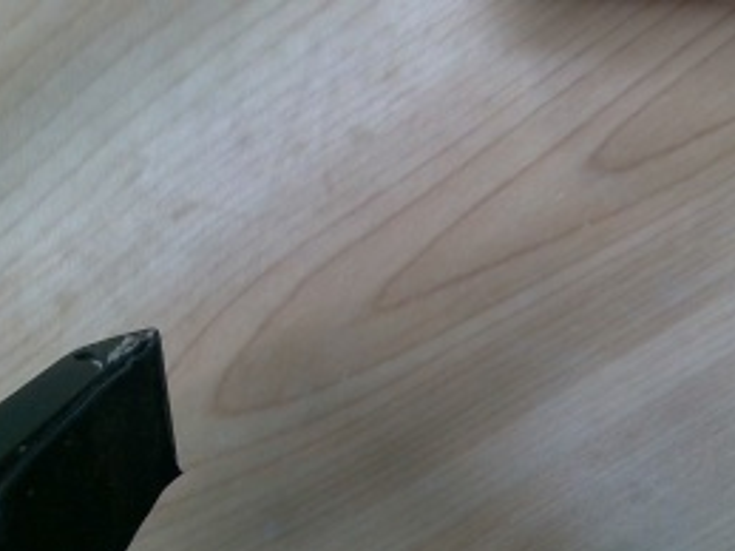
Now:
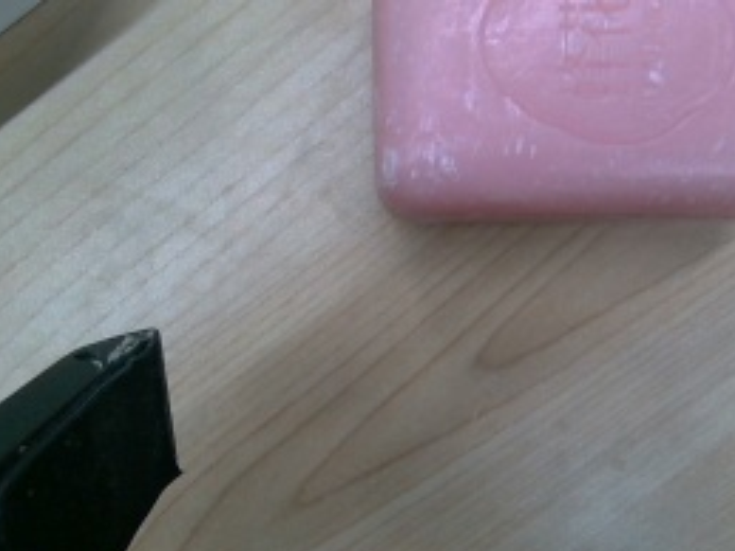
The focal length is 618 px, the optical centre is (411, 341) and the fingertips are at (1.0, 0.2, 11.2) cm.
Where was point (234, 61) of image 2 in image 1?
out of view
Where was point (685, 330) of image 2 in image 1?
out of view
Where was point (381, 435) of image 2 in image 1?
[478, 236]
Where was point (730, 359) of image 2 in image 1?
out of view
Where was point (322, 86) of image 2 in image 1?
out of view
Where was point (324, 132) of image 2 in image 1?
out of view
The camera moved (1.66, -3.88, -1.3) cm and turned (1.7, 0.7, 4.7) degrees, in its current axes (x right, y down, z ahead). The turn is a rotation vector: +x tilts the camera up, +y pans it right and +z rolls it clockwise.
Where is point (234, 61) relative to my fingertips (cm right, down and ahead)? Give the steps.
In image 1: out of view, so can't triangulate
Depth ~ 12.7 cm
Right of the camera = (x - centre x) * depth / focal length = (234 - 411) * 12.7 / 618 = -3.6 cm
Down from the camera = (y - centre y) * depth / focal length = (61 - 341) * 12.7 / 618 = -5.8 cm
Offset = (right, down, depth) - fingertips = (-3.6, -5.8, 12.7) - (1.0, 0.2, 11.2) = (-4.6, -6.0, 1.5) cm
Between the fingers? no
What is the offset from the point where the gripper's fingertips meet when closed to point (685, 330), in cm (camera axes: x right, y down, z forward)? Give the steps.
In image 1: out of view, so can't triangulate
Depth ~ 13.6 cm
Right of the camera = (x - centre x) * depth / focal length = (685 - 411) * 13.6 / 618 = 6.0 cm
Down from the camera = (y - centre y) * depth / focal length = (330 - 341) * 13.6 / 618 = -0.2 cm
Offset = (right, down, depth) - fingertips = (6.0, -0.2, 13.6) - (1.0, 0.2, 11.2) = (5.0, -0.4, 2.4) cm
Between the fingers? no
